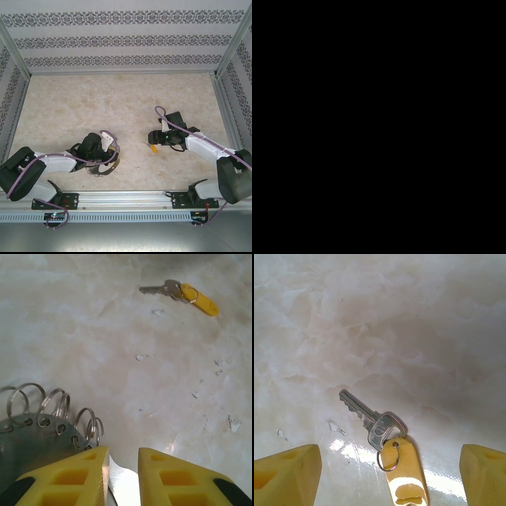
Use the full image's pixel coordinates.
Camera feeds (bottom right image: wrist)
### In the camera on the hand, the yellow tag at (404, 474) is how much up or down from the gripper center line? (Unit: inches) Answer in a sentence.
Measured in the wrist cam image, the yellow tag at (404, 474)'s vertical distance from the end effector's aim line is 1.7 inches down.

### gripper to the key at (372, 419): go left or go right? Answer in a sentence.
Compared with the jaws, the key at (372, 419) is off to the left.

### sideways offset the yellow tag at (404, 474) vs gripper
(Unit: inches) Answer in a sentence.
Relative to the jaws, the side-to-side position of the yellow tag at (404, 474) is 0.3 inches right.

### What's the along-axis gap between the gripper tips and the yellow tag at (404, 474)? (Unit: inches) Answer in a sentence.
In the gripper's forward direction, the gap from the tips to the yellow tag at (404, 474) measures 1.0 inches.

